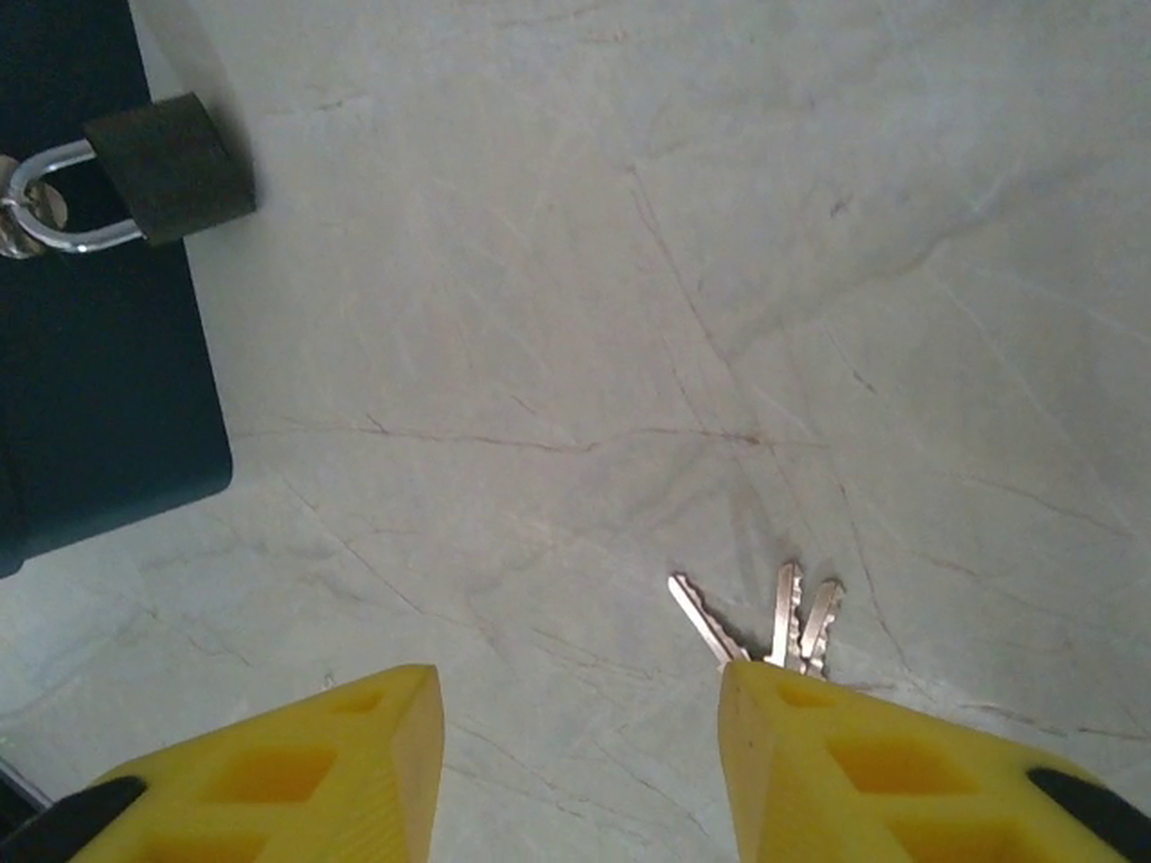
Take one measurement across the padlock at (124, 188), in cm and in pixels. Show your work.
Physical span ≈ 2.8 cm
Edges: (102, 120), (140, 236)
Span in pixels = √((140 − 102)² + (236 − 120)²) = 122 px
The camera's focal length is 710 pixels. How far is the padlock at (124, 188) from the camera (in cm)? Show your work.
Distance = focal length × physical span ÷ span in pixels = 710 × 2.8 ÷ 122 = 16.3 cm
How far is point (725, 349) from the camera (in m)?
0.136
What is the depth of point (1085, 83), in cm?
10.2
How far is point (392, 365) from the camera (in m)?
0.178
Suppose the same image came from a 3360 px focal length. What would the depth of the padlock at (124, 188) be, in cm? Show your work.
Distance = focal length × physical span ÷ span in pixels = 3360 × 2.8 ÷ 122 = 77.1 cm
